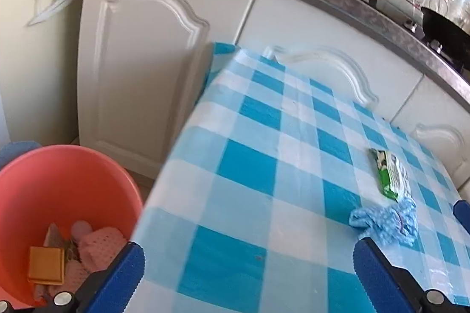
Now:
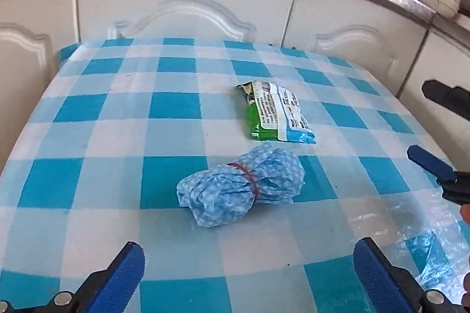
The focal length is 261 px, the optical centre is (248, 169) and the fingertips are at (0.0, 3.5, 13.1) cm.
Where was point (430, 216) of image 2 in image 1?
[467, 288]
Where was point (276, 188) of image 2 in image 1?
[409, 232]
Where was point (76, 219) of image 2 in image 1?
[278, 207]
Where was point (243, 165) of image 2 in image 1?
[398, 212]
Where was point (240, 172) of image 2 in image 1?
[397, 216]
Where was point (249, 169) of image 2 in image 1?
[401, 215]
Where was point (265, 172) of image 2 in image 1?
[407, 221]
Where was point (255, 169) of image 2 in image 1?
[403, 217]
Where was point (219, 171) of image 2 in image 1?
[389, 211]
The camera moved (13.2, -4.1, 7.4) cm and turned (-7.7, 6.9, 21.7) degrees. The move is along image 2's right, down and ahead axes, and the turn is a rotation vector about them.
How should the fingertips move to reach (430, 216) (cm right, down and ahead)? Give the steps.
In image 1: (467, 288)
Lens distortion: too large to triangulate
Estimated depth ≈ 23.8 cm
Right of the camera ≈ 20.5 cm
Down from the camera ≈ 5.4 cm
Offset = (right, down, depth) − fingertips = (20.5, 5.4, 23.8) − (0.0, 3.5, 13.1) = (20.5, 1.9, 10.7) cm
Between the fingers? no
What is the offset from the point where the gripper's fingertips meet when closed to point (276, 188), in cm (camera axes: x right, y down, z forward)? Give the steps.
In image 1: (409, 232)
Lens distortion: too large to triangulate
Estimated depth ≈ 18.6 cm
Right of the camera = (x − centre x) × depth / focal length = (276 − 248) × 18.6 / 261 = 2.0 cm
Down from the camera = (y − centre y) × depth / focal length = (188 − 169) × 18.6 / 261 = 1.4 cm
Offset = (right, down, depth) − fingertips = (2.0, 1.4, 18.6) − (0.0, 3.5, 13.1) = (2.0, -2.1, 5.5) cm
Between the fingers? no
